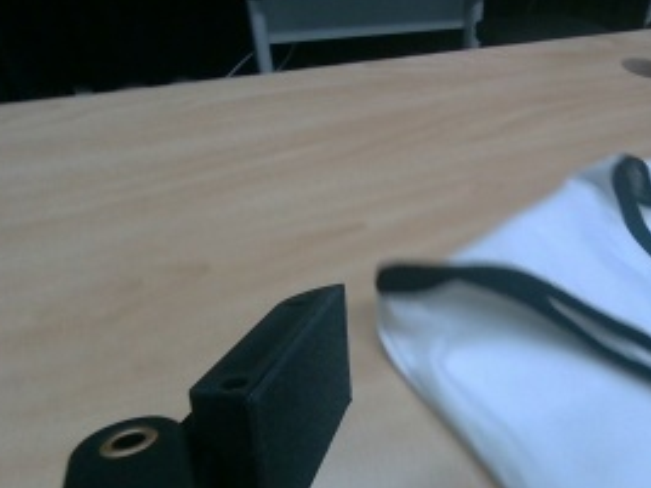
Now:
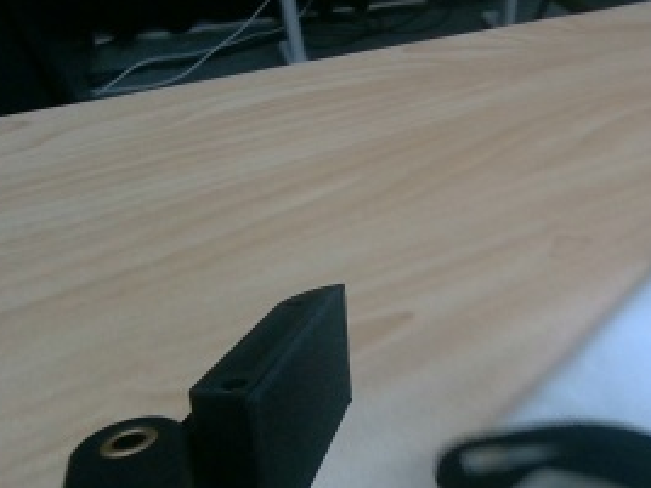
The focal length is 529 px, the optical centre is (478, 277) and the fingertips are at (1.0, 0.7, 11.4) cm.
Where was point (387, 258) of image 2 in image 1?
[347, 192]
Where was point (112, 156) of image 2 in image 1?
[132, 128]
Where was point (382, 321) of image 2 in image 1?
[341, 228]
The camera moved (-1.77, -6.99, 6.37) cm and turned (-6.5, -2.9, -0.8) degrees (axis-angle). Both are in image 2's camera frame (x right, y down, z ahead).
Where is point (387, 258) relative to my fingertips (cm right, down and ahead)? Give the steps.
Match in image 1: (347, 192)
Lens distortion: small
With the camera's turn undone = (347, 192) rotated by (6.5, 2.9, 0.8) degrees = (374, 129)
Disparity in y = 129 - 258 = -129 px
Pixels from centre = 129 - 277 = -148 px
Depth = (focal length · move down - pixels from centre · move ahead) / disparity = (529 · (-6.99) - (-148) · 6.37) / (-129) = (-3697.71 - (-942.76)) / (-129) = -2754.95 / (-129) = 21.4 cm
Right of the camera = (x - centre x) · depth / focal length = (387 - 478) · 21.4 / 529 = -3.7 cm
Down from the camera = (y - centre y) · depth / focal length = (258 - 277) · 21.4 / 529 = -0.8 cm
Offset = (right, down, depth) - fingertips = (-3.7, -0.8, 21.4) - (1.0, 0.7, 11.4) = (-4.7, -1.5, 10.0) cm
Is that point where the fingertips would close? no
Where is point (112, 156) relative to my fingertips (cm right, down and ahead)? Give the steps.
Match in image 1: (132, 128)
Lens distortion: small
With the camera's turn undone = (132, 128) rotated by (6.5, 2.9, 0.8) degrees = (159, 62)
Disparity in y = 62 - 156 = -94 px
Pixels from centre = 62 - 277 = -215 px
Depth = (focal length · move down - pixels from centre · move ahead) / disparity = (529 · (-6.99) - (-215) · 6.37) / (-94) = (-3697.71 - (-1369.55)) / (-94) = -2328.16 / (-94) = 24.8 cm
Right of the camera ≈ -17.3 cm
Down from the camera ≈ -5.8 cm
Offset = (right, down, depth) - fingertips = (-17.3, -5.8, 24.8) - (1.0, 0.7, 11.4) = (-18.3, -6.5, 13.4) cm
Is that point where the fingertips would close? no
